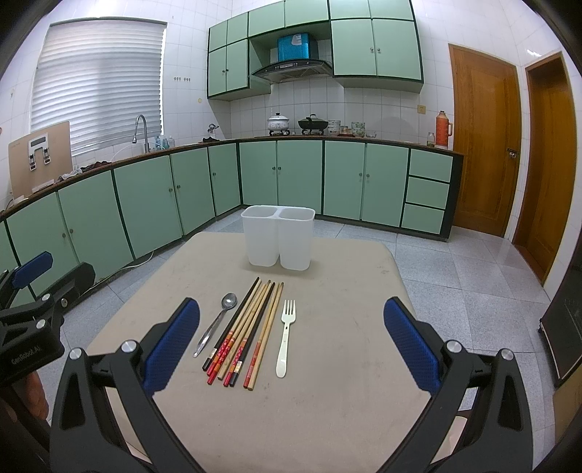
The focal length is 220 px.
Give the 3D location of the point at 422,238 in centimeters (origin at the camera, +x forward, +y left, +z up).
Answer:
(172.1, -115.0, -0.4)

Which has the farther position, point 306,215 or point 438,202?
point 438,202

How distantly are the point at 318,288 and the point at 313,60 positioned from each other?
2.035m

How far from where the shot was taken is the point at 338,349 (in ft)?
0.971

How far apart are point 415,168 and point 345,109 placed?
3.412 ft

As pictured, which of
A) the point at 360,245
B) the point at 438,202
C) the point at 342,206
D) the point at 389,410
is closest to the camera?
the point at 389,410

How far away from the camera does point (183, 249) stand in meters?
0.578

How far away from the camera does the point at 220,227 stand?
6.595 feet

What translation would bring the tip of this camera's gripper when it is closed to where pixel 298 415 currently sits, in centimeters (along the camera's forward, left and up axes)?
(7.5, -0.7, -17.6)

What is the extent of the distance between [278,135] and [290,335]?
2118mm

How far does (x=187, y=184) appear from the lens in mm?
1675

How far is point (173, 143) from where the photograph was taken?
192.9 cm

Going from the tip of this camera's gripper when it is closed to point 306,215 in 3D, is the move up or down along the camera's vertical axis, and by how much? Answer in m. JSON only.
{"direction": "up", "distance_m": 0.086}

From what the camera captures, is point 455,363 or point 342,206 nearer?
point 455,363

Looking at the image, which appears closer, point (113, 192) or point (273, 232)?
point (273, 232)

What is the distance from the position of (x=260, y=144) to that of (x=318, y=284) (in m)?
1.936

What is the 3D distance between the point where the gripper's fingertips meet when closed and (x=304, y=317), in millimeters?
253

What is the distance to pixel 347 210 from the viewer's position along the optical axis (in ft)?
6.394

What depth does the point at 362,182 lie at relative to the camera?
1782 mm

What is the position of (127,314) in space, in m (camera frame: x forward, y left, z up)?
(0.337, 0.328, -0.154)

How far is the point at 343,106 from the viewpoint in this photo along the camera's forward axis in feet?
6.623

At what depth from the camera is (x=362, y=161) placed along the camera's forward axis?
67.14 inches

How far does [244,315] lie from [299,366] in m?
0.135

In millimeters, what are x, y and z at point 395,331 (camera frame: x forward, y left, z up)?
(92, -50, -45)

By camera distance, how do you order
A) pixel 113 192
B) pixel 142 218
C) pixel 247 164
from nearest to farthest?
pixel 113 192 < pixel 142 218 < pixel 247 164

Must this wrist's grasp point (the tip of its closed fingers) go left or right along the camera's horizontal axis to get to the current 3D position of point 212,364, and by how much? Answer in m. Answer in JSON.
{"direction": "left", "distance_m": 0.114}

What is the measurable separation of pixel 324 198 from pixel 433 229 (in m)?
1.032
